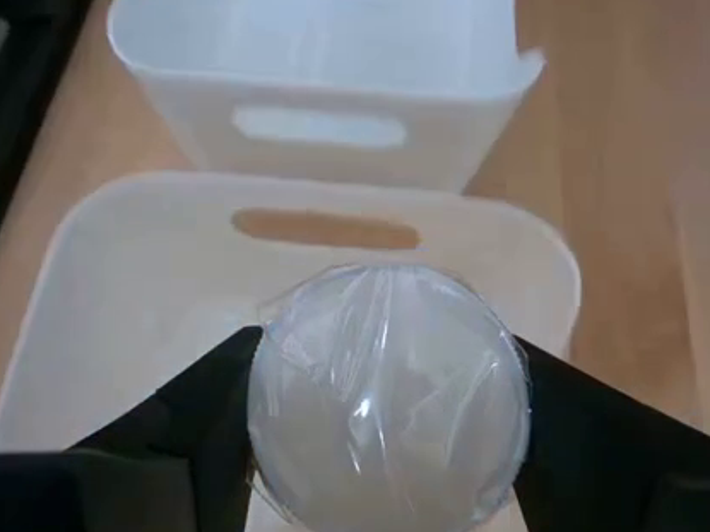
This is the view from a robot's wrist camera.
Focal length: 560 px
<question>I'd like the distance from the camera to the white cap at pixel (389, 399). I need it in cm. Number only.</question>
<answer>8.9</answer>
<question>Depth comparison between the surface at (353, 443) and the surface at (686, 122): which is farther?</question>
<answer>surface at (686, 122)</answer>
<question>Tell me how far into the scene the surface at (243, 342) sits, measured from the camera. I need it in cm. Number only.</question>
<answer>9.4</answer>
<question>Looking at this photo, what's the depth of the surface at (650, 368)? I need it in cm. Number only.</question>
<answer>21.5</answer>
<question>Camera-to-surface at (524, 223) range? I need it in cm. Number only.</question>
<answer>15.0</answer>
